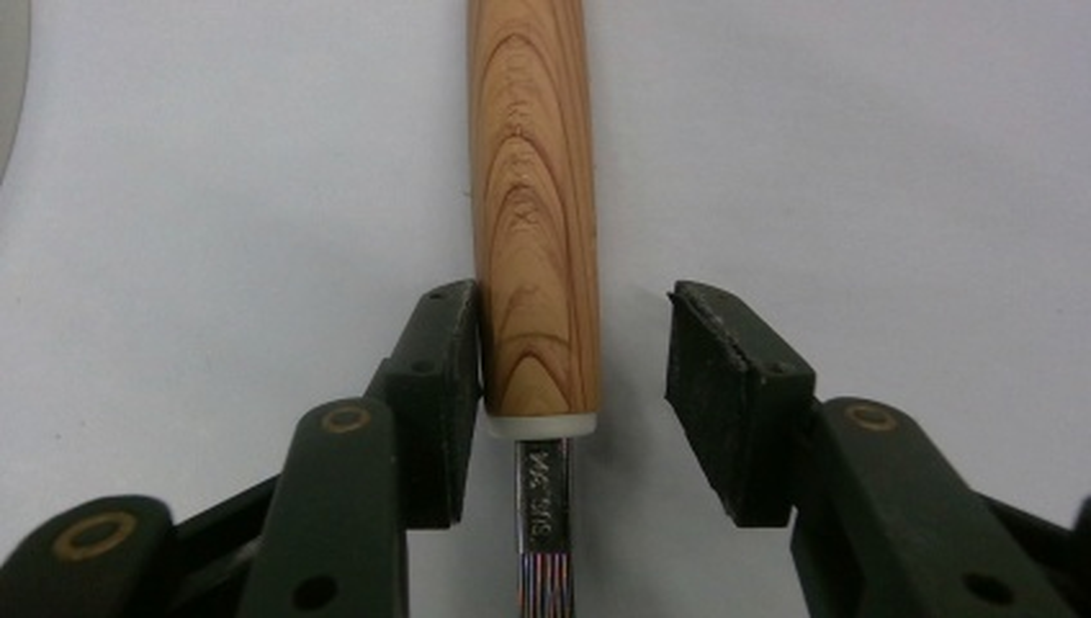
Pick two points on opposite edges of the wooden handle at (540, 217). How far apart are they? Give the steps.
Physical span ≈ 1.9 cm
Edge pixels: (475, 221), (596, 215)
Apparent span = √((596 - 475)² + (221 - 215)²) = 121 px
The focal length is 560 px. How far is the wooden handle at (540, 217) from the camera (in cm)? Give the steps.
Depth = focal length × physical span / apparent span = 560 × 1.9 / 121 = 8.8 cm
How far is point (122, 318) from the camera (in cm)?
12.2
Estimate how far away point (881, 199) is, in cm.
11.5
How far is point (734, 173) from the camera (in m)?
0.116
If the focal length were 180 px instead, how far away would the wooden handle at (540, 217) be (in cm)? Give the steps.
Depth = focal length × physical span / apparent span = 180 × 1.9 / 121 = 2.8 cm
